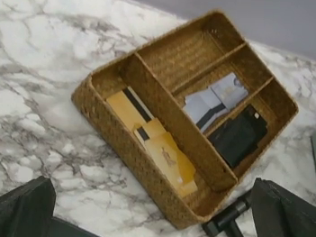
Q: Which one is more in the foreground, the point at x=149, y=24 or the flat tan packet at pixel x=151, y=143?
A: the flat tan packet at pixel x=151, y=143
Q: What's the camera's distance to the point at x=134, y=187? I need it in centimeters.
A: 50.0 centimeters
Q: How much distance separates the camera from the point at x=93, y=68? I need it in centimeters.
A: 56.2 centimeters
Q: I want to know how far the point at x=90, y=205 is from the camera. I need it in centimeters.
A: 45.7 centimeters
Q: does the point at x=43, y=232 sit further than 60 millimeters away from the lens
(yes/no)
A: yes
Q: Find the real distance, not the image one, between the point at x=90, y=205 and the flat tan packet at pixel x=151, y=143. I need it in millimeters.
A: 134 millimeters
